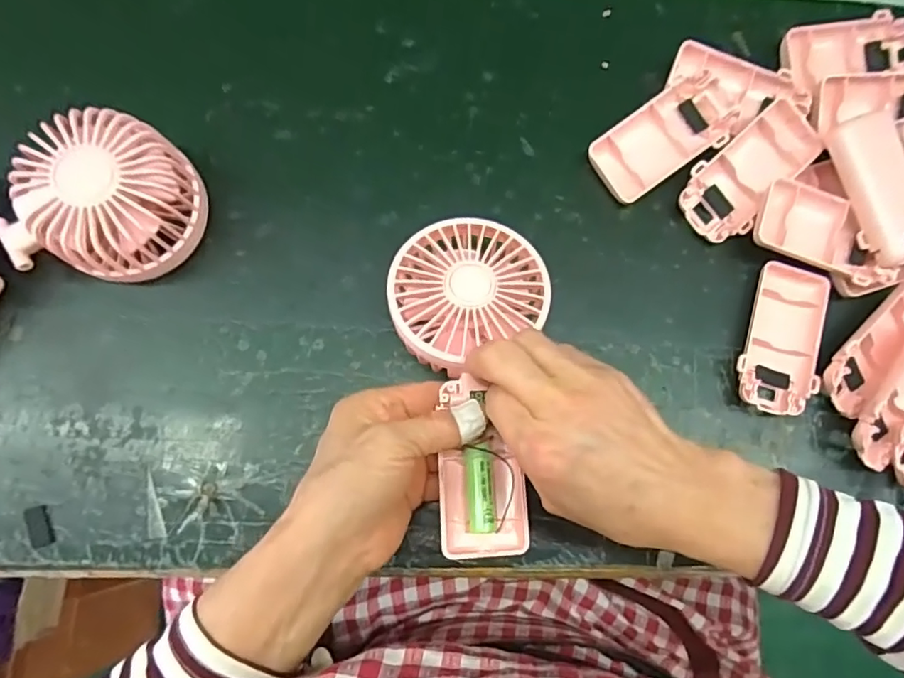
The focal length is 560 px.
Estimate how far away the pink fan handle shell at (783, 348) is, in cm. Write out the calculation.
Edge pixels: (805, 271), (767, 413)
Real span: about 9.6 cm
Span in the image = sqrt((805 - 767)^2 + (413 - 271)^2) = 147 px
Distance from the camera = focal length * real span / span in the image = 560 * 9.6 / 147 = 36.6 cm
